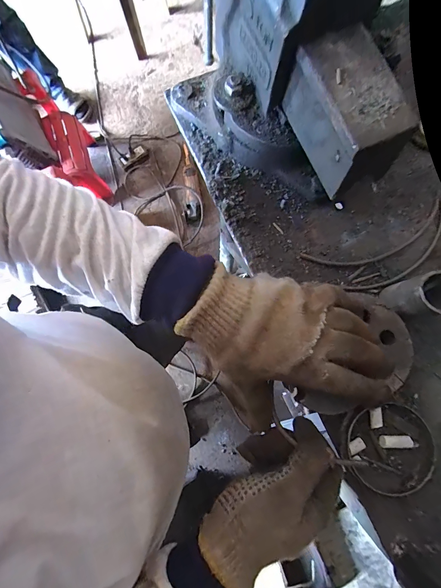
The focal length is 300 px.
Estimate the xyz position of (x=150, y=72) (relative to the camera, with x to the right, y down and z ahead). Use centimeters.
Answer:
(-33.2, -104.2, 143.6)

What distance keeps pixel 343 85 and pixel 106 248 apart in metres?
0.236

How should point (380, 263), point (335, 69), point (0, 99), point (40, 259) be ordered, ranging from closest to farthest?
1. point (40, 259)
2. point (335, 69)
3. point (380, 263)
4. point (0, 99)

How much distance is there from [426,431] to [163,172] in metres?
1.317

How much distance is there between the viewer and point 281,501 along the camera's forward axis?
237 mm

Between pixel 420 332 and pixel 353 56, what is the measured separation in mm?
289

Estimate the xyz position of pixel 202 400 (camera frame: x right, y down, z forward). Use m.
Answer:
(-0.072, 0.418, 1.192)

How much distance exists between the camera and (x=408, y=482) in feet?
1.045

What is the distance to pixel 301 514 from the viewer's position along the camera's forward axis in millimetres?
234

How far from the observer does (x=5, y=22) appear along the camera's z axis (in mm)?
1092

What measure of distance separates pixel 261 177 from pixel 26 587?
1.314 ft

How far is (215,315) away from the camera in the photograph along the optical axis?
24.2 cm

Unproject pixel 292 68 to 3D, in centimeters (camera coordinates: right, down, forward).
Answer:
(6.7, -20.9, 28.2)

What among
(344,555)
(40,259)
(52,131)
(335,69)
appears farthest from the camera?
(52,131)

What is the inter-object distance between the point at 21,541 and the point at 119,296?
0.157m

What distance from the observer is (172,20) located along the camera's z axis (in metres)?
1.483

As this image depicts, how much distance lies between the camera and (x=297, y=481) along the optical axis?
0.242 meters

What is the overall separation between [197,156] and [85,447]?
1.102ft

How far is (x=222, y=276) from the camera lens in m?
0.251

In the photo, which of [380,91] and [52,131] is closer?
[380,91]

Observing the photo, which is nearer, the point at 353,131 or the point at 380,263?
the point at 353,131

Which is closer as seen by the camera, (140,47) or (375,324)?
(375,324)

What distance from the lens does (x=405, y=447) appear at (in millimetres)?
324
